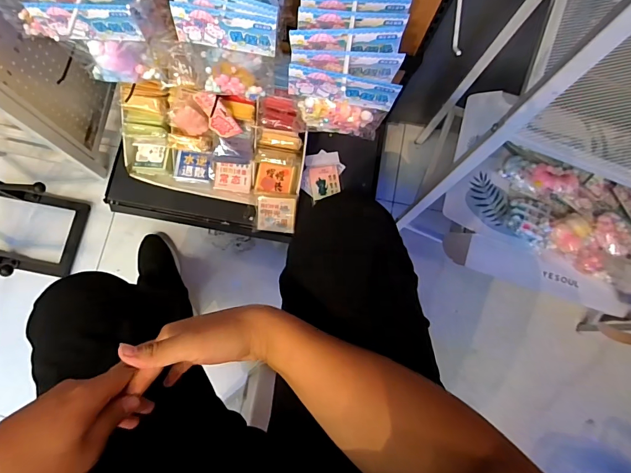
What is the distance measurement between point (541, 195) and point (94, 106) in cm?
107.1

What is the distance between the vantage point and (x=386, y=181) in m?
1.153

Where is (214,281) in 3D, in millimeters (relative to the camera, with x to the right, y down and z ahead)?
(-282, 123, 1051)

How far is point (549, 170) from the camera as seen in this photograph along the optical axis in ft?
2.644

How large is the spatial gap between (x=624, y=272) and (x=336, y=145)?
63.5cm

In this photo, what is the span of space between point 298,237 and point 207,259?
618mm

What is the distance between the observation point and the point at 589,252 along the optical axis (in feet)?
2.568

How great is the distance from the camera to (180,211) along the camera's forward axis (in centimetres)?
97.2

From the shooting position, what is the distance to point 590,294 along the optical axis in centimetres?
80.6

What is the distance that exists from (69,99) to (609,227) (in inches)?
46.13

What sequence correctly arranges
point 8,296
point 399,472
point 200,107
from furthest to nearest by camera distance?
point 8,296
point 200,107
point 399,472

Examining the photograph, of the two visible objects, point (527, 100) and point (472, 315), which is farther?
point (472, 315)

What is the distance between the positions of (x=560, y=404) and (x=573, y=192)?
1.984 ft

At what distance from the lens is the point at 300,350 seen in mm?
377

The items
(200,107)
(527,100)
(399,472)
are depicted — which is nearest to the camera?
(399,472)

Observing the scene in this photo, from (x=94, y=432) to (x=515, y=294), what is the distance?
103.2 centimetres

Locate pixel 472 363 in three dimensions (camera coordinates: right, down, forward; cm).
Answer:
(40.2, 32.8, 107.5)

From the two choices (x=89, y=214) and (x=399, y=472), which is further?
(x=89, y=214)

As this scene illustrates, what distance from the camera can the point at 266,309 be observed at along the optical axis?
1.269 feet

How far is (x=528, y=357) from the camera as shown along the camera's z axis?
1086 mm

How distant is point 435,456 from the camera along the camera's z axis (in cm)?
34.7

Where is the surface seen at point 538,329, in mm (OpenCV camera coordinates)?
(577, 238, 1093)

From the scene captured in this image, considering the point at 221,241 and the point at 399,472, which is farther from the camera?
the point at 221,241
